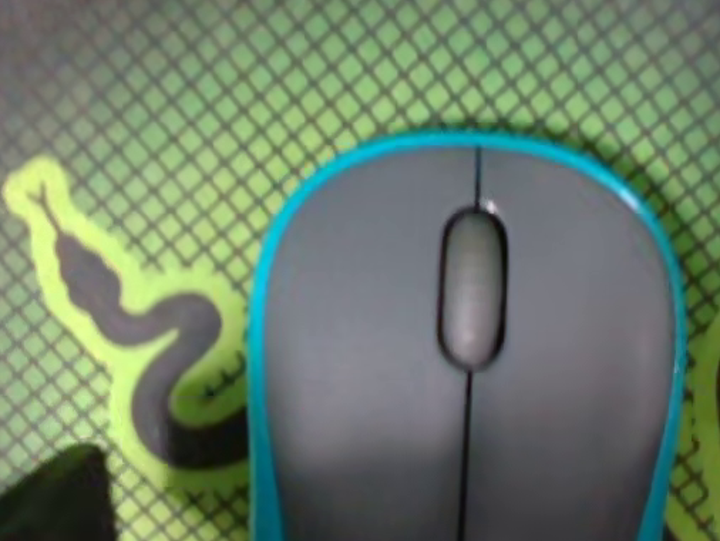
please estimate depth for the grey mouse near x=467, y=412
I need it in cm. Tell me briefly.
The grey mouse near x=467, y=412 is at a depth of 10.5 cm.

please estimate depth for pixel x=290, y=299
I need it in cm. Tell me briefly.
Pixel x=290, y=299 is at a depth of 11.1 cm.

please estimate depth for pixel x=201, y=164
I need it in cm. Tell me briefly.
Pixel x=201, y=164 is at a depth of 13.2 cm.

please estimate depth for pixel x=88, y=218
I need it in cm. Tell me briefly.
Pixel x=88, y=218 is at a depth of 13.5 cm.

